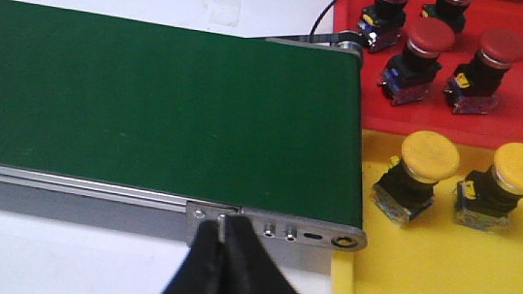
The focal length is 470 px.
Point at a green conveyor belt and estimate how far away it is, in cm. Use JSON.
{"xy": [187, 113], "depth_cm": 33.8}
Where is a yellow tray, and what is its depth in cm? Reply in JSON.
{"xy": [438, 292], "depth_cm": 33.6}
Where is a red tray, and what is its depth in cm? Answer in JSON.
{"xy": [506, 5], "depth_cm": 52.7}
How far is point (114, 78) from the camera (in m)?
0.353
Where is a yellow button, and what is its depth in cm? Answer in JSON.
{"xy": [431, 156], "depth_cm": 31.6}
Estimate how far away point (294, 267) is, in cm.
34.7
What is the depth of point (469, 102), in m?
0.417
